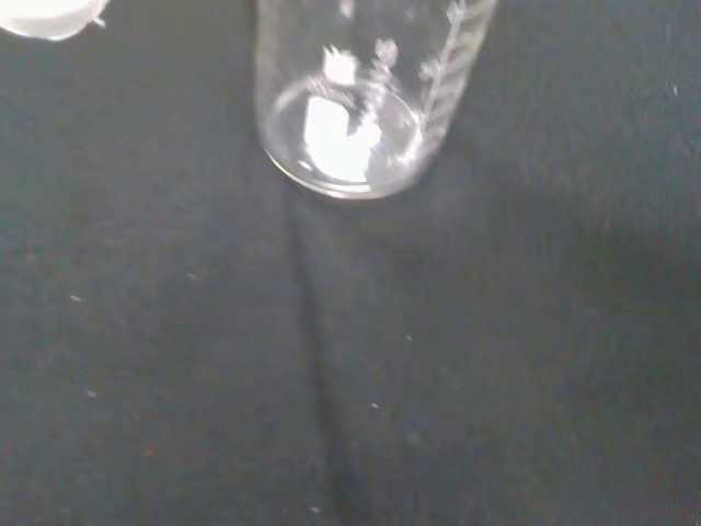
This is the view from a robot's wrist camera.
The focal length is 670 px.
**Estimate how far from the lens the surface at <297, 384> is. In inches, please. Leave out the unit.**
7.4

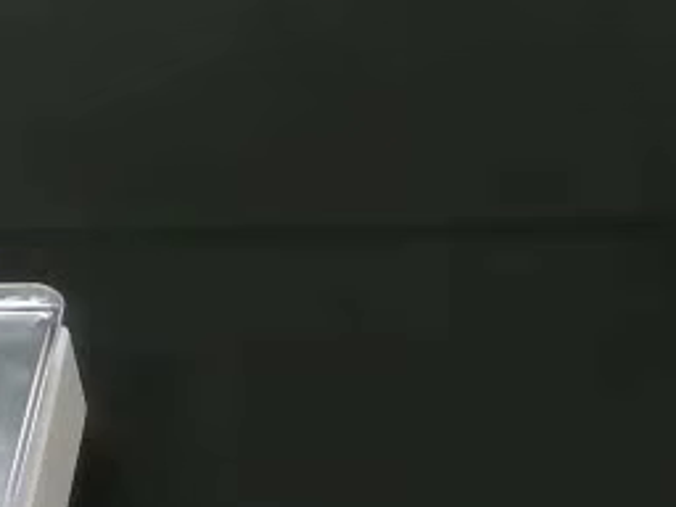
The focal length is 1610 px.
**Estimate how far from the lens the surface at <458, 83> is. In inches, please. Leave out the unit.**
35.9

